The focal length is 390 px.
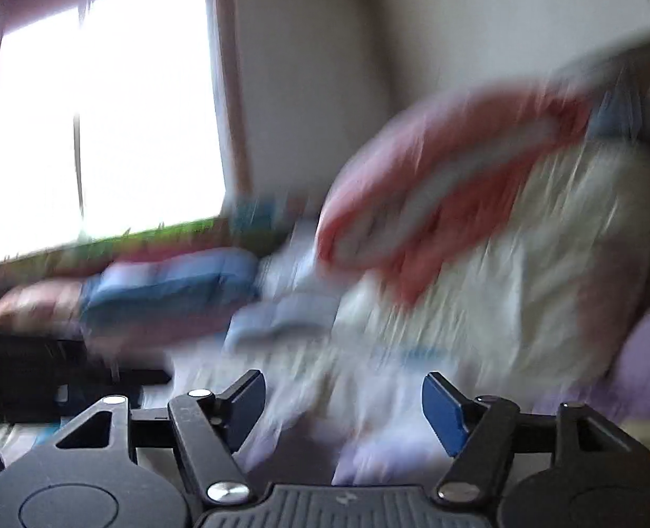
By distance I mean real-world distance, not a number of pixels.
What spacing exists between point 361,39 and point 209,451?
6.414 ft

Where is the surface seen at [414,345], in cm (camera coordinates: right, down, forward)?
(12.7, 11.6, 54.3)

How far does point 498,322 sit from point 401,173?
12.03 inches

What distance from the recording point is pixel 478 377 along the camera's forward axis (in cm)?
41.4

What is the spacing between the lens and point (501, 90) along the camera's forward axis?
1.988 feet

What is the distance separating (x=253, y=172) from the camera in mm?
1549

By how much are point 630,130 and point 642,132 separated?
0.102 feet

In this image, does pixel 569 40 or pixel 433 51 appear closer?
pixel 569 40

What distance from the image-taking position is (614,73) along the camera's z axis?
58.1cm

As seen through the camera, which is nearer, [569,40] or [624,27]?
[624,27]

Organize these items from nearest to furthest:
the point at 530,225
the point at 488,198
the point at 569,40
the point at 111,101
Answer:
the point at 530,225, the point at 488,198, the point at 569,40, the point at 111,101

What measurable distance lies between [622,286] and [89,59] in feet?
6.89

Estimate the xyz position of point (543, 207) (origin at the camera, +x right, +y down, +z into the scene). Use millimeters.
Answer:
(299, -82, 475)

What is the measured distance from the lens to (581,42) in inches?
27.19

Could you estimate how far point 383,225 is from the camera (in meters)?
0.64

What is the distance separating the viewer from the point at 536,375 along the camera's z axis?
1.149ft

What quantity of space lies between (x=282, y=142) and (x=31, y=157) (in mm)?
1182

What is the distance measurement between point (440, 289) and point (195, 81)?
1579mm

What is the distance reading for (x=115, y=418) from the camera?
0.07 m

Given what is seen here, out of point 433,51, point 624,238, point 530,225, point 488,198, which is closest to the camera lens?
point 624,238

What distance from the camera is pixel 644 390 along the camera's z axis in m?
0.27

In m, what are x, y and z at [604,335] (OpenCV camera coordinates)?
(0.288, 0.070, 0.325)
